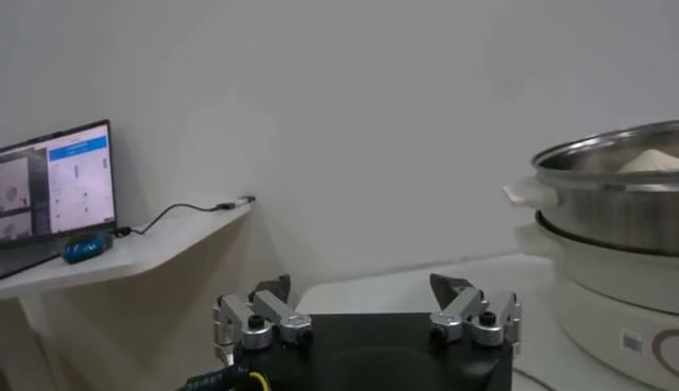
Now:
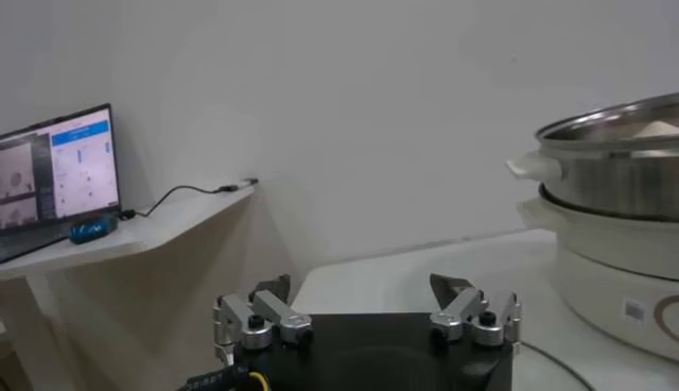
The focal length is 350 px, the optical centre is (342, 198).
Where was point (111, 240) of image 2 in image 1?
[107, 260]
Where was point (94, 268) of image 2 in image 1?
[88, 283]
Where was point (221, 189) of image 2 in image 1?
[218, 207]
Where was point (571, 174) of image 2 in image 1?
[567, 202]
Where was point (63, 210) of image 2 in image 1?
[57, 226]
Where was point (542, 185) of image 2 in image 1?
[539, 212]
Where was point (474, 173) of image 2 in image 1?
[472, 194]
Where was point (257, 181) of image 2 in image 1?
[254, 199]
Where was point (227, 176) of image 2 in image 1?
[225, 195]
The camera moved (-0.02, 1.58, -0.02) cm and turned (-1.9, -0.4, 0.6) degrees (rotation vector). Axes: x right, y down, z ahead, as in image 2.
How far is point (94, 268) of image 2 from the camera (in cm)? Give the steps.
Same point in image 1: (88, 283)
Lens distortion: small
With the camera's turn undone = (88, 283) rotated by (1.9, 0.4, -0.6) degrees = (94, 273)
Shift in y = 273 − 268 = 5 px, too small to triangulate
Depth by eye ≈ 89.8 cm
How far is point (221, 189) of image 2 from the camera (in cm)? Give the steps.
Same point in image 1: (218, 207)
Lens distortion: small
With the camera's turn undone = (218, 207) rotated by (1.9, 0.4, -0.6) degrees = (221, 197)
Shift in y = 197 − 189 = 8 px, too small to triangulate
Depth by eye ≈ 70.8 cm
